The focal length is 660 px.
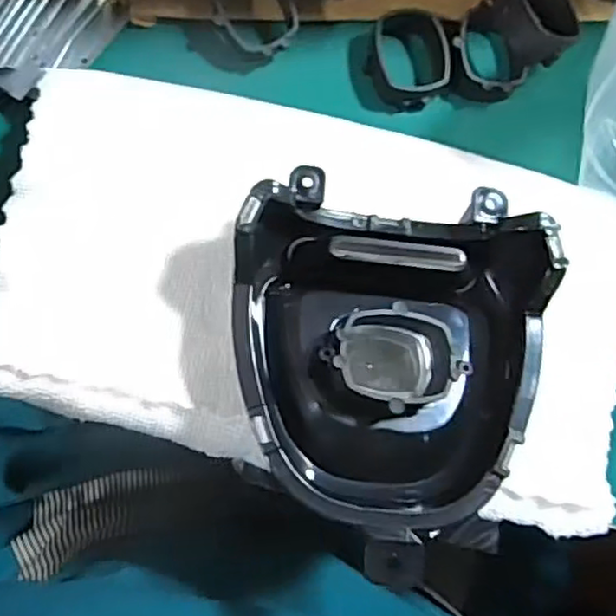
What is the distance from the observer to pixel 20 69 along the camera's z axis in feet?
0.98

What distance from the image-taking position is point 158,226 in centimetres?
30.1

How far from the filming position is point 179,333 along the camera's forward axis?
0.29m

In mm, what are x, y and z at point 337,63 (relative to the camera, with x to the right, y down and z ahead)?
(15, -131, 349)

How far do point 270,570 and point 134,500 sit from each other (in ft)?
0.45

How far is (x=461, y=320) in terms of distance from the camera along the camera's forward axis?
292 millimetres

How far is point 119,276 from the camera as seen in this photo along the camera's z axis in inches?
11.61

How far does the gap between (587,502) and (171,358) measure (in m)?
0.20

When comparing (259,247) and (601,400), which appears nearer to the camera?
(259,247)

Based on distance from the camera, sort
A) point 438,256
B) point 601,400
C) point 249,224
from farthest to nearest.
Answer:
point 601,400, point 438,256, point 249,224

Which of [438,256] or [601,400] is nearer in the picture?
[438,256]

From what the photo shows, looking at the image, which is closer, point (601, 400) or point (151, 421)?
point (151, 421)

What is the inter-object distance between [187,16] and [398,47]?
0.11m

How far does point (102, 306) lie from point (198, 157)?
85 mm

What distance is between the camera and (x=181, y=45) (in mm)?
335

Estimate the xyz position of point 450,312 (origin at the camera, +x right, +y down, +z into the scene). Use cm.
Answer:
(6.0, 0.1, 29.4)

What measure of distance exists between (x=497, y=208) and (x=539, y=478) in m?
0.13

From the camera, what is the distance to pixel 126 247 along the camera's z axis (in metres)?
0.30

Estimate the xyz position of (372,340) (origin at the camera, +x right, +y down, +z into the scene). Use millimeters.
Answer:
(27, 14, 297)

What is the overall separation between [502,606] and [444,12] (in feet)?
1.20

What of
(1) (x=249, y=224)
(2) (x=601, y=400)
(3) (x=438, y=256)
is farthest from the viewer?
(2) (x=601, y=400)

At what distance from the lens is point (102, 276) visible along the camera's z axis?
0.29 meters

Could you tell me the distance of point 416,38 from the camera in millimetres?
356
